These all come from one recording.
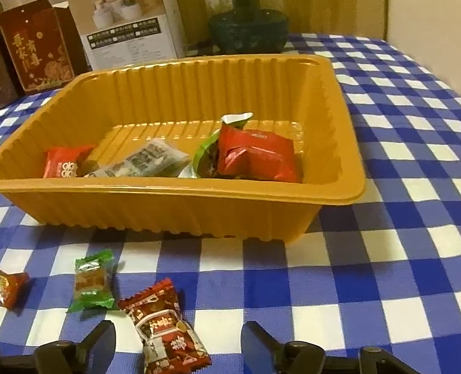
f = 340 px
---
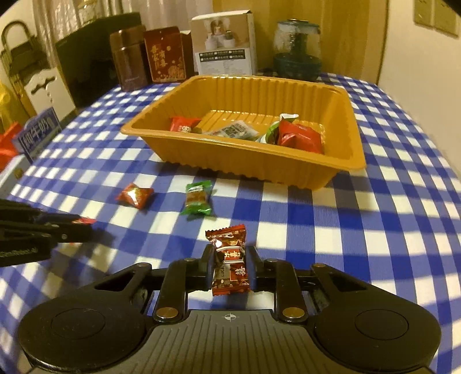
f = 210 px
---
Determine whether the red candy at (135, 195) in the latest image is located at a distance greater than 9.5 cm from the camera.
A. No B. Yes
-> B
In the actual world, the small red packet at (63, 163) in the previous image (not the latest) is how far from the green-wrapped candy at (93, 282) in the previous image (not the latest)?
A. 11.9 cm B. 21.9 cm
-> A
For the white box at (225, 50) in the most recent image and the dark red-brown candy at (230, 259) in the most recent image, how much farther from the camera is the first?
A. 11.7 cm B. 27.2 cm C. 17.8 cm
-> B
